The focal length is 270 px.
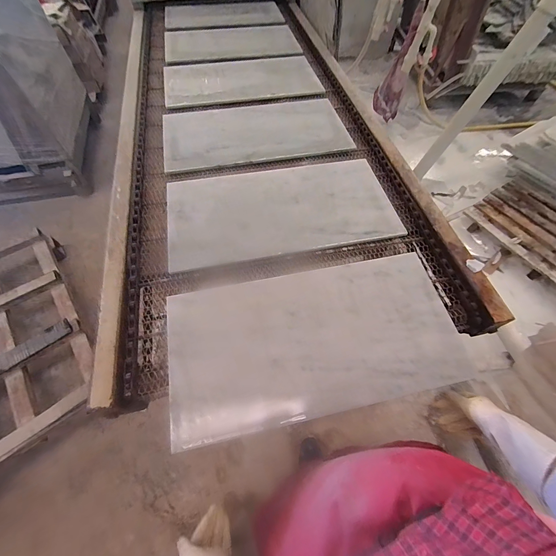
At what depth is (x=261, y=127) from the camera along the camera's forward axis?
2.963 ft

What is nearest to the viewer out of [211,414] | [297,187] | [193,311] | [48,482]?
[211,414]

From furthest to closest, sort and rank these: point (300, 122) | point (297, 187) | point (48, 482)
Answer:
point (48, 482)
point (300, 122)
point (297, 187)

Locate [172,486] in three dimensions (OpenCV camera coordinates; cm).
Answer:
(-40.3, 78.9, 103.4)

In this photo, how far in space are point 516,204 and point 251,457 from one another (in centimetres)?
195.9

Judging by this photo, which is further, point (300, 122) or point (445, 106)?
point (445, 106)

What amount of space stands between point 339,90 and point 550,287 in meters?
1.43

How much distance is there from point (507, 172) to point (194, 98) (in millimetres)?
1996

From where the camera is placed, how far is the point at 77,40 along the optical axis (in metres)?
1.77

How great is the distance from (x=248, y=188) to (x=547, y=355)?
3.927 feet

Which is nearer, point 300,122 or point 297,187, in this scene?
point 297,187

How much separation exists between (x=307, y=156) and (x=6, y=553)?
5.457ft

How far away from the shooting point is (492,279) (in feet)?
4.78

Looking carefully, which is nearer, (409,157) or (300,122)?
(300,122)

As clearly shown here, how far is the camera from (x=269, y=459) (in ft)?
3.47

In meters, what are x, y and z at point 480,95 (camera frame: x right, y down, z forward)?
(0.976, -0.879, 1.314)

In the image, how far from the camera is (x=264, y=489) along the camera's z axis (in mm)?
1040

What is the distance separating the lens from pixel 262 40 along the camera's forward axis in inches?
45.69

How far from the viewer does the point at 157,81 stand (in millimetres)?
1034

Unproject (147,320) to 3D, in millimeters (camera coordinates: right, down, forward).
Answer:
(-286, 94, 595)

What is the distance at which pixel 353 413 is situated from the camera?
43.88 inches

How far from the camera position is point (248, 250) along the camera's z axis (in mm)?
666

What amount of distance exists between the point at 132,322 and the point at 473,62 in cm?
262.9
